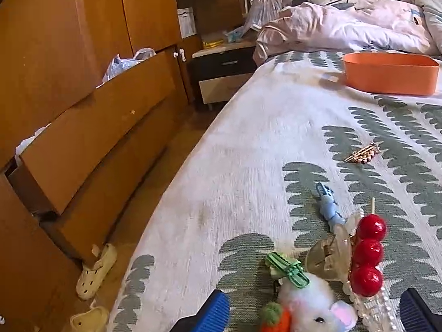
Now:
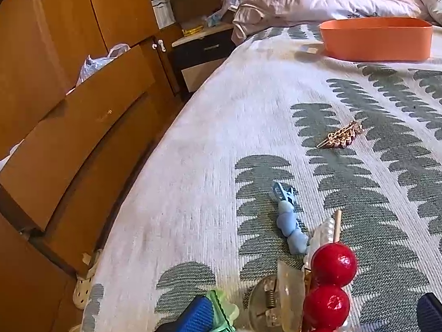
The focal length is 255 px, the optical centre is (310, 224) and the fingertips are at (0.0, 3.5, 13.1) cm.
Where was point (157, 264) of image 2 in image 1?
[218, 235]
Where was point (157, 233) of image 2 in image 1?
[215, 212]
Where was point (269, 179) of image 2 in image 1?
[310, 180]
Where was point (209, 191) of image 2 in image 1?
[262, 184]
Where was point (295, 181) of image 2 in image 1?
[331, 184]
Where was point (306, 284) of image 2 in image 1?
[351, 243]
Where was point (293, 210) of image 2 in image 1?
[333, 202]
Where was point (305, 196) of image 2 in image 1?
[339, 194]
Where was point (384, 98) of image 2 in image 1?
[396, 127]
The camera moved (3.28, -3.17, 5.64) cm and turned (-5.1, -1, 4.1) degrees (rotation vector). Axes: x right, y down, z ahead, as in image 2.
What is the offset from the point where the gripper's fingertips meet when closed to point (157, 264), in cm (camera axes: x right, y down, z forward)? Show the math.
Match in image 1: (218, 235)
Lens distortion: too large to triangulate
Depth ≈ 15.6 cm
Right of the camera ≈ -10.8 cm
Down from the camera ≈ 2.8 cm
Offset = (right, down, depth) − fingertips = (-10.8, 2.8, 15.6) − (0.0, 3.5, 13.1) = (-10.8, -0.7, 2.5) cm
Between the fingers? no
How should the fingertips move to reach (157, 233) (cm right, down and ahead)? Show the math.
Match in image 1: (215, 212)
Lens distortion: too large to triangulate
Depth ≈ 17.5 cm
Right of the camera ≈ -12.1 cm
Down from the camera ≈ 0.7 cm
Offset = (right, down, depth) − fingertips = (-12.1, 0.7, 17.5) − (0.0, 3.5, 13.1) = (-12.1, -2.8, 4.4) cm
Between the fingers? no
